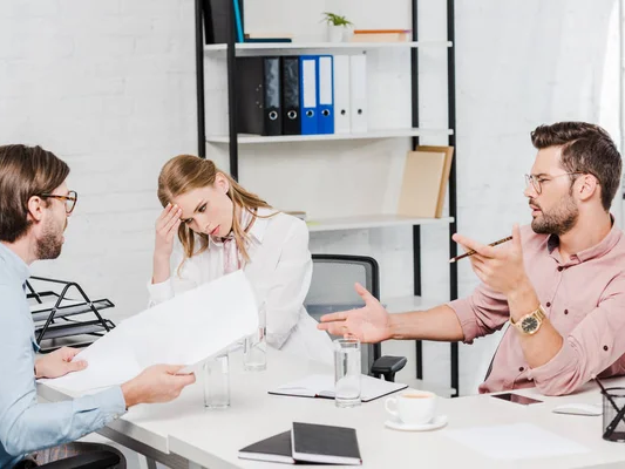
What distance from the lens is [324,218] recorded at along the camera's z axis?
4.24 metres

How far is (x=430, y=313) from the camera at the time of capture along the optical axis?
2.74 m

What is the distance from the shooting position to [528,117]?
459cm

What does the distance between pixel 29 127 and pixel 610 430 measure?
2469mm

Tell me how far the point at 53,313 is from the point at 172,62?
4.77 feet

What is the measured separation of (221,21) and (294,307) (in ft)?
4.09

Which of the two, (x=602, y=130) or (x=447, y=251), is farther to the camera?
(x=447, y=251)

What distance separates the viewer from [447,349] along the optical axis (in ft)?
15.0

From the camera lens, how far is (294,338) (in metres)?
3.13

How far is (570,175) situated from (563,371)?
1.63ft

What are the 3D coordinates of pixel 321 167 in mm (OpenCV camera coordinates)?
(37, -265, 4234)

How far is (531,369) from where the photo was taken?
7.32ft

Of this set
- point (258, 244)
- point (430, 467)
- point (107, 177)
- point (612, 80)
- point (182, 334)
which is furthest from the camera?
point (612, 80)

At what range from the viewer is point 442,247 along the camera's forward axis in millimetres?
4489

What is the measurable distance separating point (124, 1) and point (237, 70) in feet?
1.53

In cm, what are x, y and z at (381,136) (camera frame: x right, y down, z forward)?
(26, -36, 400)

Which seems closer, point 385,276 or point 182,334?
point 182,334

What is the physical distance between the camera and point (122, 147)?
387cm

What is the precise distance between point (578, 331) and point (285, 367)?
2.32 feet

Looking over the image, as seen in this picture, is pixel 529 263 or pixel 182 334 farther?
pixel 529 263

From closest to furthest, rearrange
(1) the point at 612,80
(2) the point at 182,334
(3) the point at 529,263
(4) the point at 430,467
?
(4) the point at 430,467, (2) the point at 182,334, (3) the point at 529,263, (1) the point at 612,80

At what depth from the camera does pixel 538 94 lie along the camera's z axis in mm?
4607

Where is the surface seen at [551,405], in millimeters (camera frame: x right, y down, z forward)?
(479, 342, 2159)
